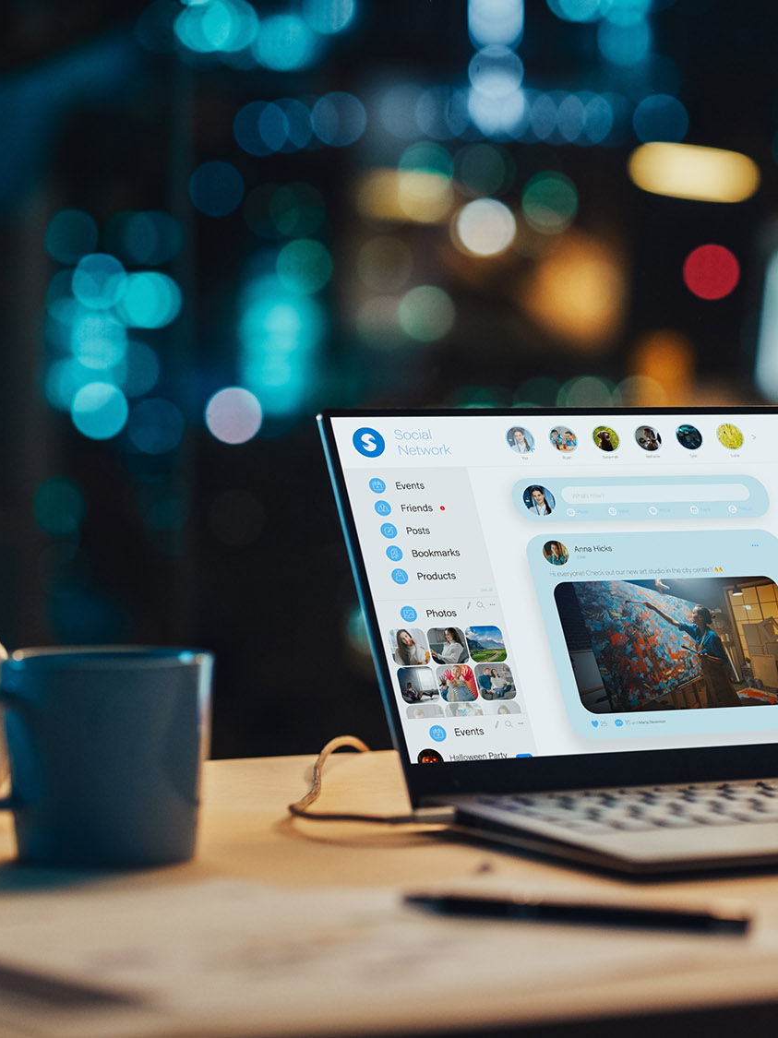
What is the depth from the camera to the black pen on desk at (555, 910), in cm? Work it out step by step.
Edges: (402, 899), (749, 923)
Physical span across the line of sight ≈ 13.3 cm
Span in the image = sqrt((749 - 402)^2 + (923 - 899)^2) = 348 px
Focal length ≈ 3470 px
Depth = focal length * physical span / span in the image = 3470 * 13.3 / 348 = 132.6 cm
